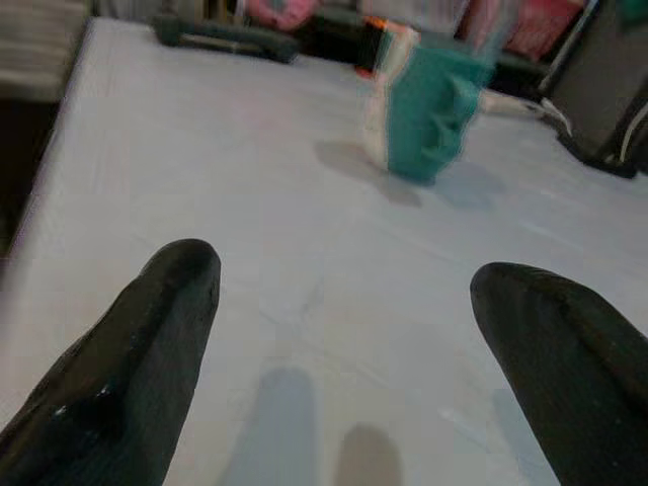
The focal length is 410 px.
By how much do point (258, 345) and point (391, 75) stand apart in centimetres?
22.1

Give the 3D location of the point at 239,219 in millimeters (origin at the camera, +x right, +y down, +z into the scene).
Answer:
(-50, -14, 237)

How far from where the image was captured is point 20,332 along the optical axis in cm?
14.7

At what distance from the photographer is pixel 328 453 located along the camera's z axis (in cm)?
13.8

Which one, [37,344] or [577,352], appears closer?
[577,352]

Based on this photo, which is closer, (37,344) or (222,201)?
(37,344)

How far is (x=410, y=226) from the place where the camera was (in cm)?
28.3

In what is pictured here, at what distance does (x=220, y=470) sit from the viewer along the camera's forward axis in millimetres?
124

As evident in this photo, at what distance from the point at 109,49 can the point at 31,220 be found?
1.131ft

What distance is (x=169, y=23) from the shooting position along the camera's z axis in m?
0.51

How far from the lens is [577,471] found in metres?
0.07

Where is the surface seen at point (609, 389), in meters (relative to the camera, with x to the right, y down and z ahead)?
(0.043, 0.022, 0.062)

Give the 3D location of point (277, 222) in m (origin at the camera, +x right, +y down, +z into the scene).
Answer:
(-0.029, -0.013, 0.245)

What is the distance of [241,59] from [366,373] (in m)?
0.52

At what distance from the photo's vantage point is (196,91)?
0.40m

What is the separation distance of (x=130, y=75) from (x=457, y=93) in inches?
12.38

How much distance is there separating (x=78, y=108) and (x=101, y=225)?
16.0 cm

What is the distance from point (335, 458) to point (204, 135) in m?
0.26

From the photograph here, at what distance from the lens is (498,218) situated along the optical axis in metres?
0.33

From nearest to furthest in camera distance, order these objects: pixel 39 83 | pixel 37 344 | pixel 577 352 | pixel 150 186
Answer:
pixel 577 352, pixel 37 344, pixel 150 186, pixel 39 83

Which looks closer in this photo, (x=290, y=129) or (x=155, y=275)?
(x=155, y=275)

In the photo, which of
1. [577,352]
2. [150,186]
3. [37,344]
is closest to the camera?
[577,352]

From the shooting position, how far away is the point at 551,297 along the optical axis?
0.252 ft
